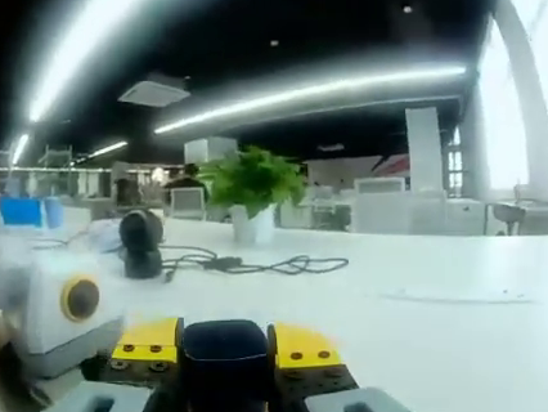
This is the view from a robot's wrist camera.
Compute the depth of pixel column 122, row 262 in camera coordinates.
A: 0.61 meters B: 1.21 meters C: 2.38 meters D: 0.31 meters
A

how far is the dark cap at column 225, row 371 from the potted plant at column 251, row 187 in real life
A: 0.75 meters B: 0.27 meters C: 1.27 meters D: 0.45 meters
A

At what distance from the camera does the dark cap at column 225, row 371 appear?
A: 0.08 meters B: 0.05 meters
A

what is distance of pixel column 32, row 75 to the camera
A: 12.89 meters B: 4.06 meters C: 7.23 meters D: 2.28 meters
D

